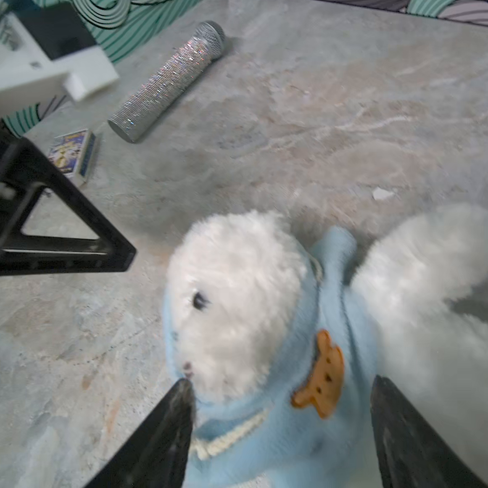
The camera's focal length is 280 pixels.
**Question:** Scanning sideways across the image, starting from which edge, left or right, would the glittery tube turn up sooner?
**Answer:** Left

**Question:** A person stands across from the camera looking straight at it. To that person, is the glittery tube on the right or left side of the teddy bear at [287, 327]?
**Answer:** Right

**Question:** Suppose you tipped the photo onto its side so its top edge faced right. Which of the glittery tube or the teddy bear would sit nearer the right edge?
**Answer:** The glittery tube

